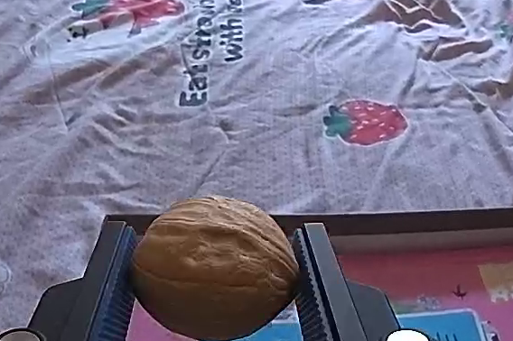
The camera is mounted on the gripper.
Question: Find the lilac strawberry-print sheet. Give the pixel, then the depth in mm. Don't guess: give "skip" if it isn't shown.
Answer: [228, 36], 547 mm

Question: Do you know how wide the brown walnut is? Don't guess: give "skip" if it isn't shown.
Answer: 32 mm.

